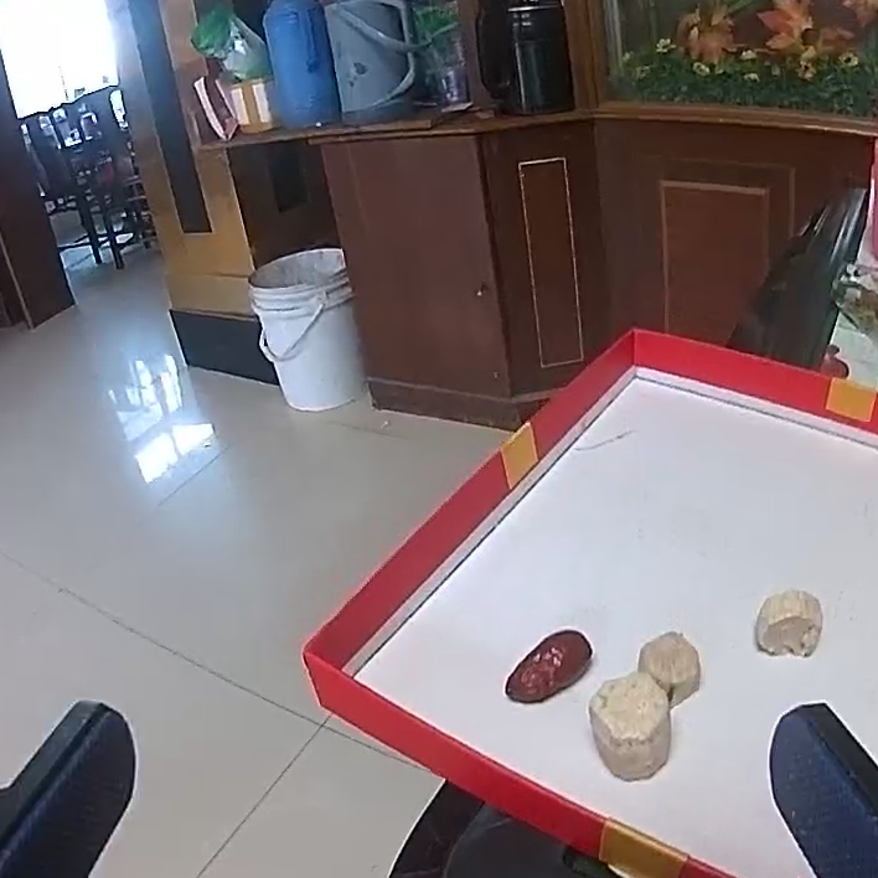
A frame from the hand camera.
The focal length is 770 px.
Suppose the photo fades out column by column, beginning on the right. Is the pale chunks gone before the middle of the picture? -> yes
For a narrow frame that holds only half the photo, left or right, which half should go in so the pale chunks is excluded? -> left
